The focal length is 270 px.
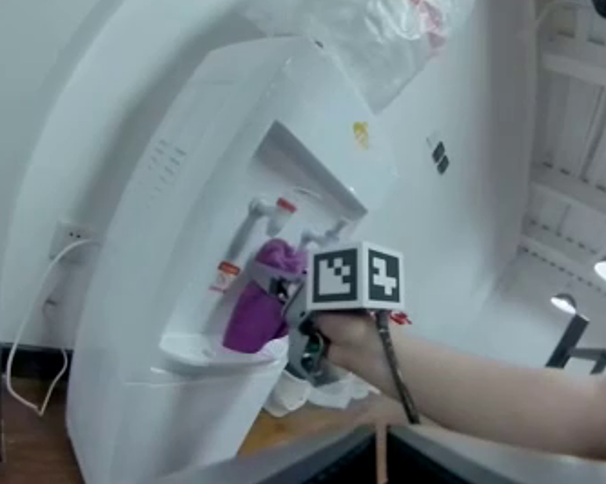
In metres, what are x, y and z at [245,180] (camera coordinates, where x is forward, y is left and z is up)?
(0.336, 0.069, 0.074)

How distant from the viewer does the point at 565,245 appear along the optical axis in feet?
10.571

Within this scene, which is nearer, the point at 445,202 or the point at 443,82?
the point at 443,82

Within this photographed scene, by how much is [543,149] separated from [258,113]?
3.645 metres

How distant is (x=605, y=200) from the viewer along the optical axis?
2.018m

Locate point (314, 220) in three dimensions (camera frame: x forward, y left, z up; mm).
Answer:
(438, -18, 35)

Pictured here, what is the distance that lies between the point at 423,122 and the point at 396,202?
41.2 centimetres

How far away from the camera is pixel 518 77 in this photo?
1516 millimetres

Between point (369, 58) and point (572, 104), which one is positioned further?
point (572, 104)

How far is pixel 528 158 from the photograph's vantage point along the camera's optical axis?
2.367 m

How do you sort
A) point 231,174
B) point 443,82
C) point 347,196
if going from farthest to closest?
point 443,82 > point 347,196 > point 231,174

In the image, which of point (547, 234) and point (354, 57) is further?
point (547, 234)

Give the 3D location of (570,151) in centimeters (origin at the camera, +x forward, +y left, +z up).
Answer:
(210.5, -279.8, 115.7)

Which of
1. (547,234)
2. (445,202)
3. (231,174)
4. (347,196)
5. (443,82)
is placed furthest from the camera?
(547,234)

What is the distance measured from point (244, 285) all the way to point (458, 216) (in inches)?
76.88

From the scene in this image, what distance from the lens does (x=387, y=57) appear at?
1.279 feet

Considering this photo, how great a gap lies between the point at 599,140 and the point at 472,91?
1862 millimetres

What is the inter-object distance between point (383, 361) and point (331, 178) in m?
0.257

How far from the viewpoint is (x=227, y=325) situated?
399 mm

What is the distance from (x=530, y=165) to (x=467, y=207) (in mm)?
1766

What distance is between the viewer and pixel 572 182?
2.339 metres

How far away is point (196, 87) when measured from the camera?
1.320ft

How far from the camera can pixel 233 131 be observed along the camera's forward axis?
0.285 metres
